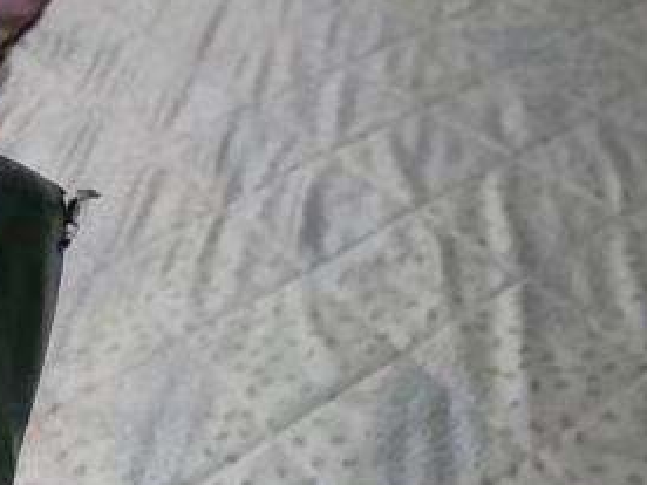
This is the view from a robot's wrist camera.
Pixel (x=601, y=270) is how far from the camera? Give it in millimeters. 625 millimeters
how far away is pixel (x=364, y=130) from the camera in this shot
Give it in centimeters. 76.5 centimeters
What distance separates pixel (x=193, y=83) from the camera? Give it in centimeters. 83.9 centimeters
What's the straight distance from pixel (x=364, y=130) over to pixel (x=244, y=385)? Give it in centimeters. 26.8 centimeters
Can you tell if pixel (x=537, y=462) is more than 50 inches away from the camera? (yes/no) no
